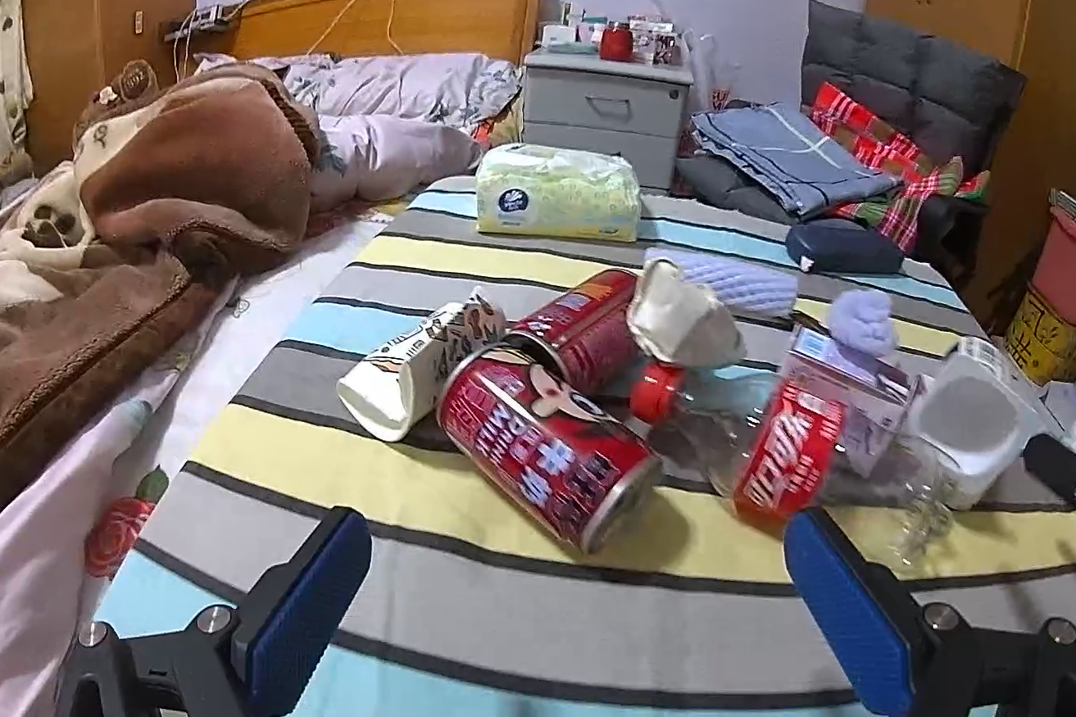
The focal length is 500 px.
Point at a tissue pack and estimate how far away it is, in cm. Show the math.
Pixel: (557, 193)
Edges: (473, 186), (640, 197)
Size in pixels = √((640 − 473)² + (197 − 186)²) = 167 px
Actual size ≈ 13.4 cm
Distance from the camera = focal length × actual size / size in pixels = 500 × 13.4 / 167 = 40.1 cm
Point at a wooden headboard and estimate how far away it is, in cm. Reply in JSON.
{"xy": [389, 13], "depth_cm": 119.5}
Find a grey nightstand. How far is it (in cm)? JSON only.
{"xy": [606, 107], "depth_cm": 106.5}
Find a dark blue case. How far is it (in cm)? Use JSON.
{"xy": [844, 247], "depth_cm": 42.1}
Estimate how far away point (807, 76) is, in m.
0.84
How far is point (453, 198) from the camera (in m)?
0.45
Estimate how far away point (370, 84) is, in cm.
103.3
